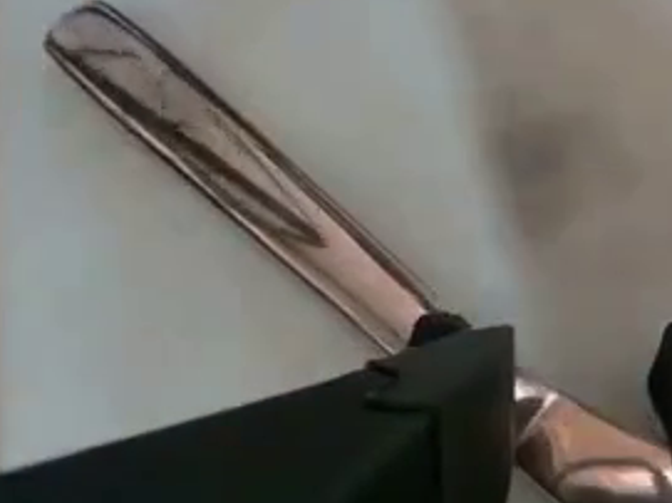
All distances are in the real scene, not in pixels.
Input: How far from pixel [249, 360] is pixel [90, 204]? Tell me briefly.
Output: Best guess: 4.1 cm.
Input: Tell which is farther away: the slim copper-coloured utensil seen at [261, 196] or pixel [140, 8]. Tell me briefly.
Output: pixel [140, 8]
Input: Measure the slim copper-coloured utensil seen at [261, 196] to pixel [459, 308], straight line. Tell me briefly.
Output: Roughly 3.6 cm in a straight line.
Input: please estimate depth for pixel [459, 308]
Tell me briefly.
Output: Maybe 11.3 cm.
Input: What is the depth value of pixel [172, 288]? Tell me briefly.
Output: 13.2 cm from the camera.
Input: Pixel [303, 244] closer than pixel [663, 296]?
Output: no
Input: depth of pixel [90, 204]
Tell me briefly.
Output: It's 14.3 cm away.
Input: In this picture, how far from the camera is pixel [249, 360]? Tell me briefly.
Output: Around 12.4 cm.
